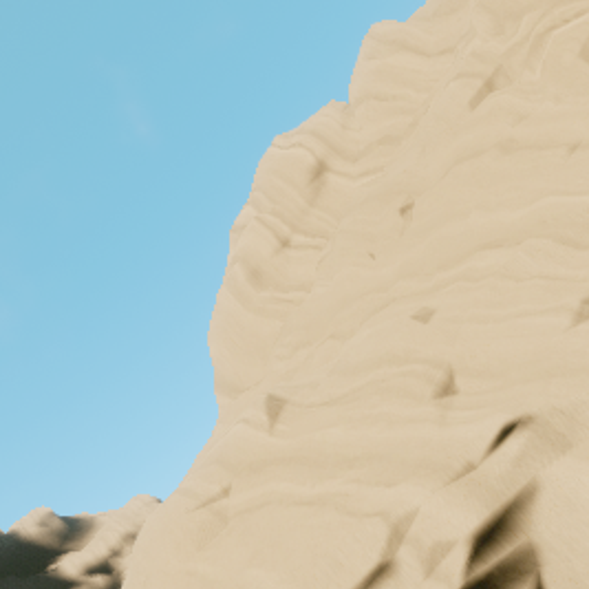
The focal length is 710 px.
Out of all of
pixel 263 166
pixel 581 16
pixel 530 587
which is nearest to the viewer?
pixel 530 587

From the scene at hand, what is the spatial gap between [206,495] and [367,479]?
12.4 feet

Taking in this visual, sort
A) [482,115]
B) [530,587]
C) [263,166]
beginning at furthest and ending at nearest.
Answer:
[263,166]
[482,115]
[530,587]

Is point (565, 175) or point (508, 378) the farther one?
point (565, 175)

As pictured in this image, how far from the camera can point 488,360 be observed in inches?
444

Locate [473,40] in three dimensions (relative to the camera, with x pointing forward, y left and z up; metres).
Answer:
(20.23, -4.77, 6.80)

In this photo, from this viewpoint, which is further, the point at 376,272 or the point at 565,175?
the point at 376,272

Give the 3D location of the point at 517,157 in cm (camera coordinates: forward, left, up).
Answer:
(1675, -499, 303)

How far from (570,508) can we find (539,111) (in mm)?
11882

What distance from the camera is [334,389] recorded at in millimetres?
12920

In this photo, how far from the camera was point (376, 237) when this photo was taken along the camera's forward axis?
19.2 meters

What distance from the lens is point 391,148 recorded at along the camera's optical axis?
23880mm

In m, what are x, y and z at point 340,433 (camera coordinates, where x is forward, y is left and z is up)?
(11.28, -0.72, -2.27)

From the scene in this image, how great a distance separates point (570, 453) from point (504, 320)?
11.2 ft

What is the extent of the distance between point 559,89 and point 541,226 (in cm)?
543

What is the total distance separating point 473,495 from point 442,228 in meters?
8.77

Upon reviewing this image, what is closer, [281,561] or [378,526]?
[378,526]

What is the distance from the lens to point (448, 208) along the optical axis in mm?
17295

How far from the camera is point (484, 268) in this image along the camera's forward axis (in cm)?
1399

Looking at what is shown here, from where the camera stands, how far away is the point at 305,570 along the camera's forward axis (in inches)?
360

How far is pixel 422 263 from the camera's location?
15879 mm

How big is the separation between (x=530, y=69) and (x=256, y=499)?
13.1m

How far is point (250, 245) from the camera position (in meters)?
24.5
